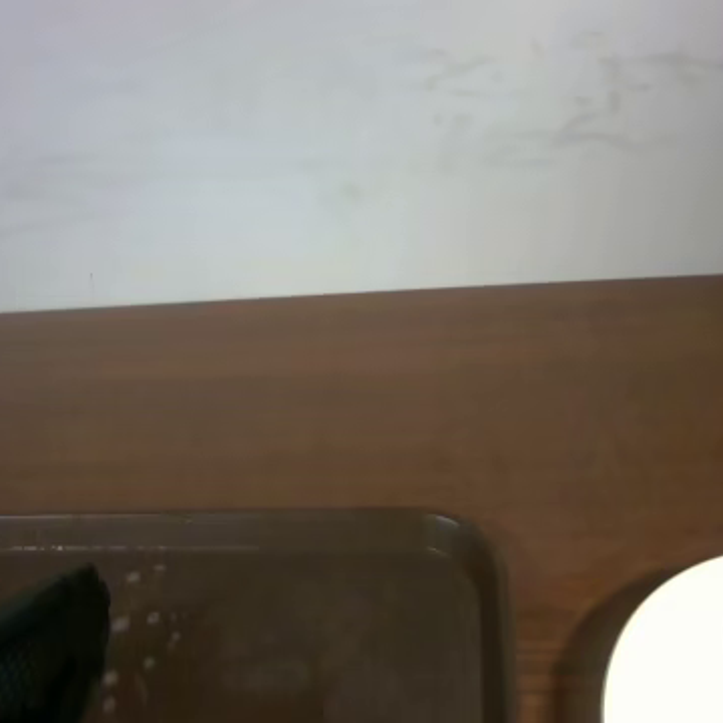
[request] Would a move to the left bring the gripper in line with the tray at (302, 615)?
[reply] Yes.
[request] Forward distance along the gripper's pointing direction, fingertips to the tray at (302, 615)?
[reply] 15.5 centimetres.
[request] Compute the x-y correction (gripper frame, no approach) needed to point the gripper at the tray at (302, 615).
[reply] Left: 5.3 centimetres / down: 16.5 centimetres.
